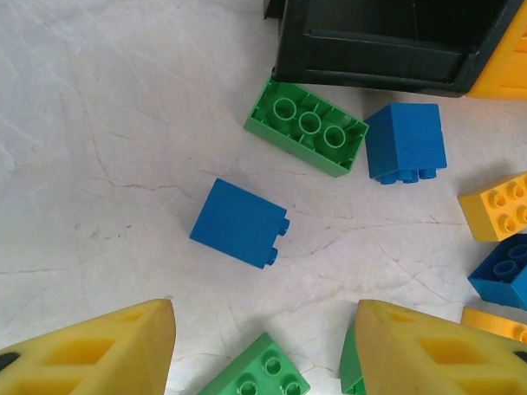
Going to the blue brick at pixel 515,284 and then back again, does the gripper move rightward first, in the camera's view?
yes

Which is horizontally closer to the left edge of the image, the blue lego at pixel 239,223 or the blue brick at pixel 515,284?
the blue lego

If the two vertical halves of the frame changed places, would the part of the orange bin at pixel 513,75 be found to the right of the centre line?
no

